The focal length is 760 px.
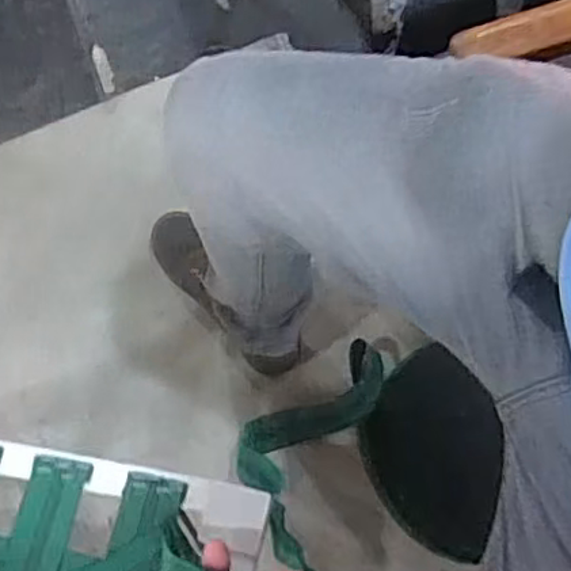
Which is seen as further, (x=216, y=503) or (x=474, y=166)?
(x=216, y=503)

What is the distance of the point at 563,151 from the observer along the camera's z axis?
1.580 ft

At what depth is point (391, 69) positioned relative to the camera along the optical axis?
1.797 feet

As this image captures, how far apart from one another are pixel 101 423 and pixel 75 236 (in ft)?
0.908

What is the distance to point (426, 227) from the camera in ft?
1.706

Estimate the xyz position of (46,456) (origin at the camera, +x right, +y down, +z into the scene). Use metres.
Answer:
(-0.183, 0.131, 0.577)

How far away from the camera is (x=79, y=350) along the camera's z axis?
40.81 inches

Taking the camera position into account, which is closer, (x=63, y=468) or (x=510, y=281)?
(x=510, y=281)

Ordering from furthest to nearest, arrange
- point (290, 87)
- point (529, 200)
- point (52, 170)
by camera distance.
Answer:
point (52, 170) → point (290, 87) → point (529, 200)

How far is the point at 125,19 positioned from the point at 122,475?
849mm

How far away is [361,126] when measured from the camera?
1.733 ft

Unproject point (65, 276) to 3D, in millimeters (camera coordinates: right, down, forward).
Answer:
(-313, -14, 1073)

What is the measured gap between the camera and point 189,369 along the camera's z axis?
1030mm

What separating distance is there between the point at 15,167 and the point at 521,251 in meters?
0.838

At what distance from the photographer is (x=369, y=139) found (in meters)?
0.525

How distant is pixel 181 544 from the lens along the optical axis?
0.557m

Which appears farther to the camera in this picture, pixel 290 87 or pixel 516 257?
pixel 290 87

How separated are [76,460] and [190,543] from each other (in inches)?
4.21

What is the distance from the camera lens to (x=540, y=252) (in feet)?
1.587

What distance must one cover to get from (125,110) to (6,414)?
0.466 m

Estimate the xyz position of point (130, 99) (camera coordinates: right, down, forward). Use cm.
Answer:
(-23.0, -27.5, 112.2)

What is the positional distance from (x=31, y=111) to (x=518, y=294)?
0.884 meters

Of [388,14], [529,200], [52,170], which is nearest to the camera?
[529,200]
